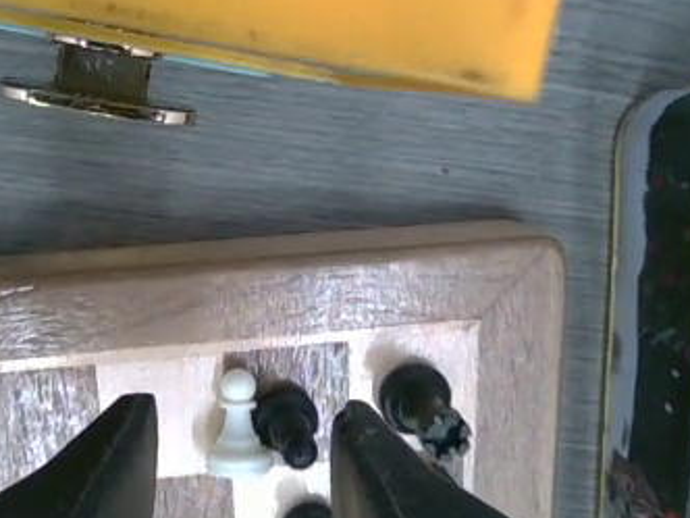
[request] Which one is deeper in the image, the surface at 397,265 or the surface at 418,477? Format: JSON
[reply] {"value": "surface at 397,265"}
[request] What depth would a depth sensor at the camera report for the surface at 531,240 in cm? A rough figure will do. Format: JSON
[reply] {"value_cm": 22}
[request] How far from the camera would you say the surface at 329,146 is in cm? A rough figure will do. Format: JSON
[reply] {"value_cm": 23}
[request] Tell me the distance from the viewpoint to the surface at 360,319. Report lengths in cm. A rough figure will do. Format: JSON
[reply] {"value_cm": 22}
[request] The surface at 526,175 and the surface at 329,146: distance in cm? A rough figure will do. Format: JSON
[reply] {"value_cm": 5}
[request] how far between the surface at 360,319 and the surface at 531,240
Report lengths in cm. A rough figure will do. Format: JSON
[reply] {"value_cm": 5}
